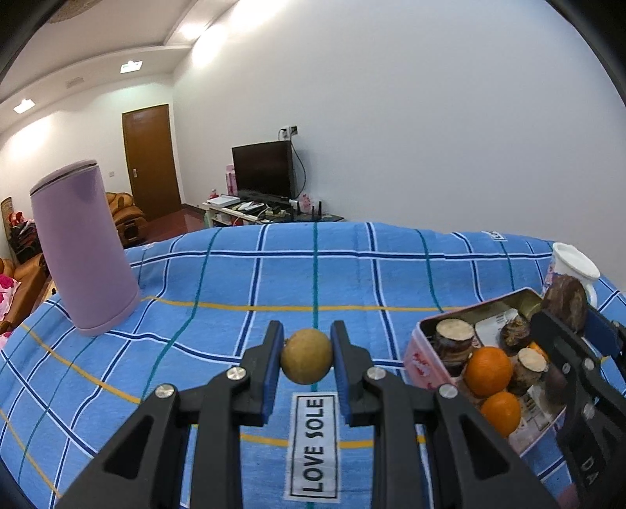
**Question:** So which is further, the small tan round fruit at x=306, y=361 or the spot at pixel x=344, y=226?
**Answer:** the spot at pixel x=344, y=226

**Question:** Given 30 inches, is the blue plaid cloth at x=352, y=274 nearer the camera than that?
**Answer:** yes

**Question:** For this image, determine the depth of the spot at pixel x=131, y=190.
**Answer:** 123.2 inches

